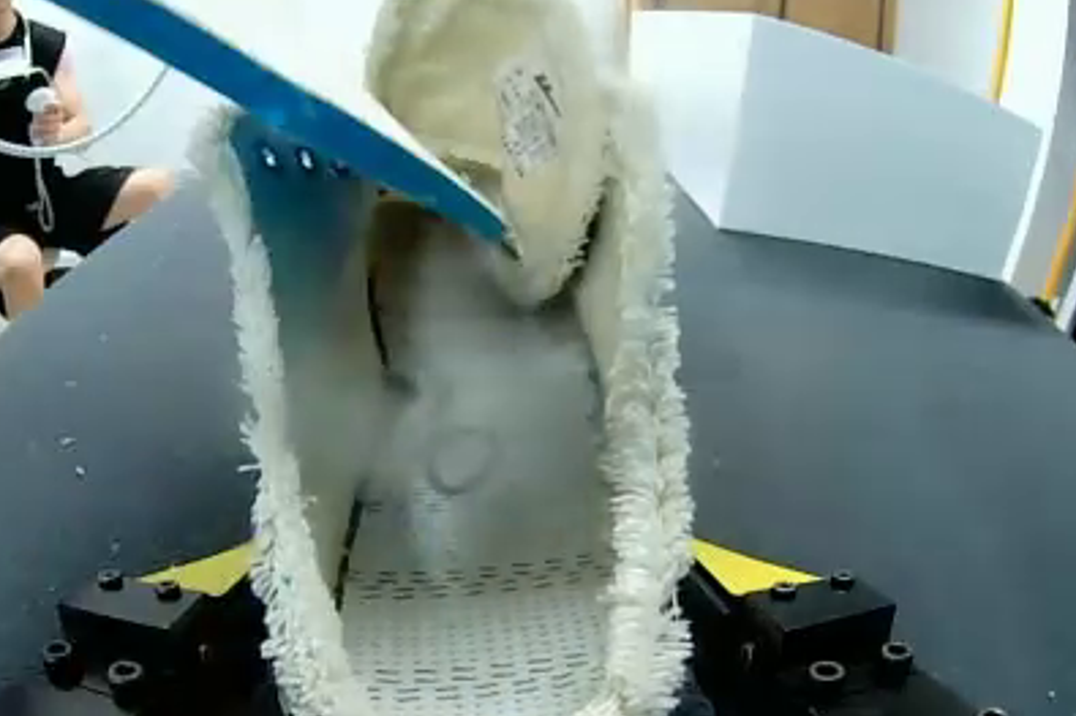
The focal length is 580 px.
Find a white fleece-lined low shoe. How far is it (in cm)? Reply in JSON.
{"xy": [467, 515], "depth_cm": 12.9}
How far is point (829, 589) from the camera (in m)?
0.070
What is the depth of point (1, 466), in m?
0.138
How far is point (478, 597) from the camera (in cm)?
11.1
